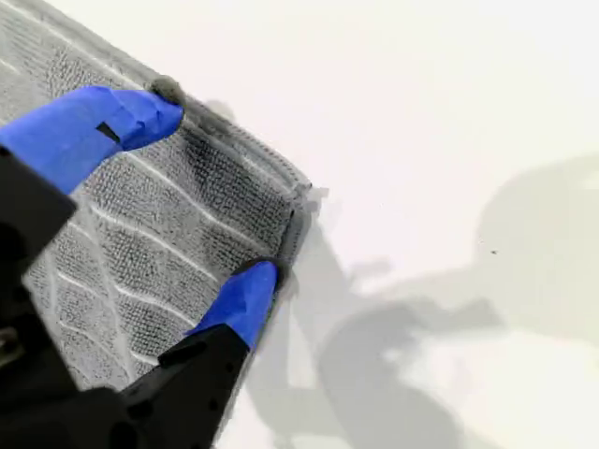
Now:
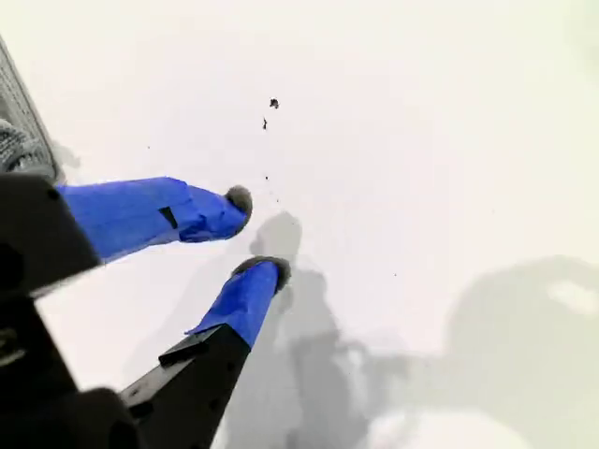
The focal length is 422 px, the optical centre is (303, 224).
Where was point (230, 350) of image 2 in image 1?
on the gripper
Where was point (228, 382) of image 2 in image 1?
on the gripper
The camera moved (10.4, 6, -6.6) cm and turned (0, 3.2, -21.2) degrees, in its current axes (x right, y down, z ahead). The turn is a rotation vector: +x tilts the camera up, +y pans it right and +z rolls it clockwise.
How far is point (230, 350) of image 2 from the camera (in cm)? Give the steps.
Same point in image 1: it moves with the camera, so can't triangulate
Estimated depth ~ 9.9 cm
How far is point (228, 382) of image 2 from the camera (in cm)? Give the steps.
Same point in image 1: it moves with the camera, so can't triangulate
Estimated depth ~ 9.4 cm
